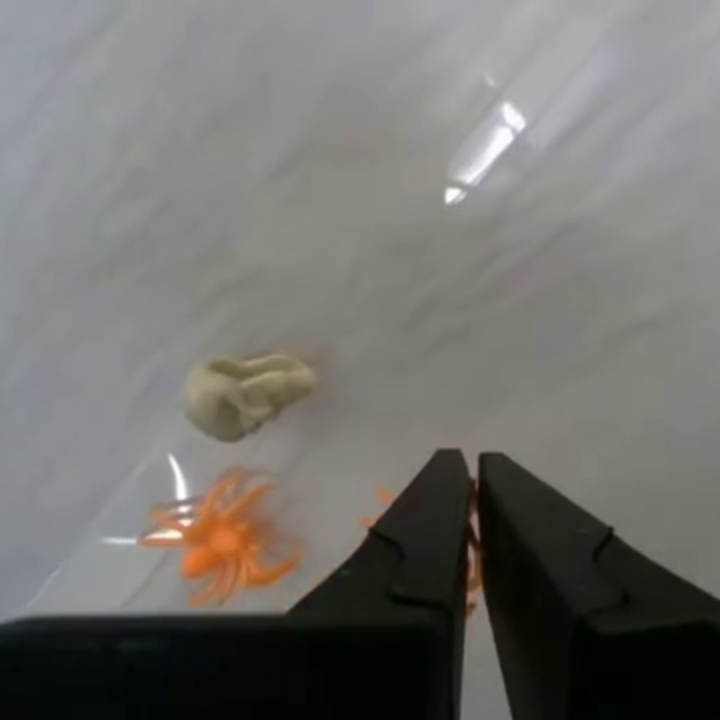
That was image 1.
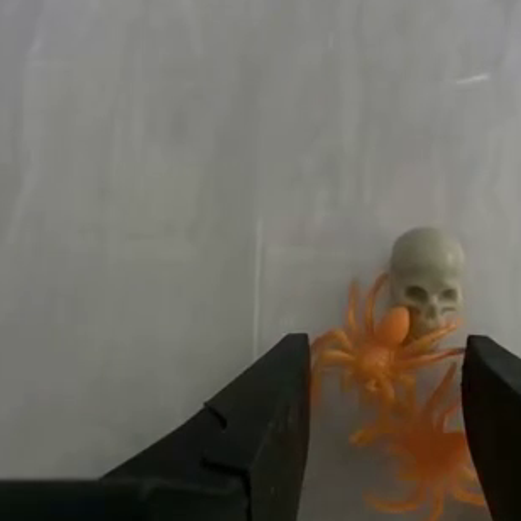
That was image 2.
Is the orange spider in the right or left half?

Right.

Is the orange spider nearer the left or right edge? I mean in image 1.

Left.

